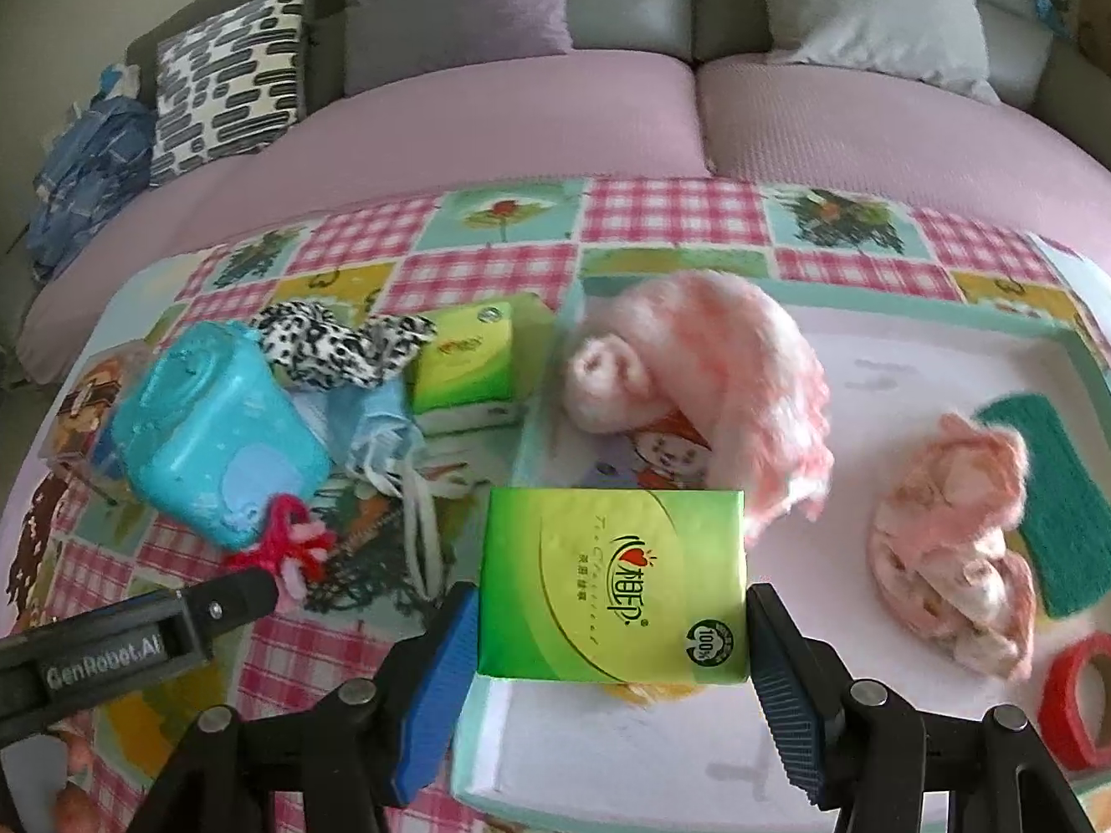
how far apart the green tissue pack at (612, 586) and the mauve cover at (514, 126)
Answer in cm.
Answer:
50.7 cm
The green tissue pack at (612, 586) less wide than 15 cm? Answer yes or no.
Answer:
yes
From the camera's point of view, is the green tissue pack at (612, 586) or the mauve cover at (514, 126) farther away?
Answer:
the mauve cover
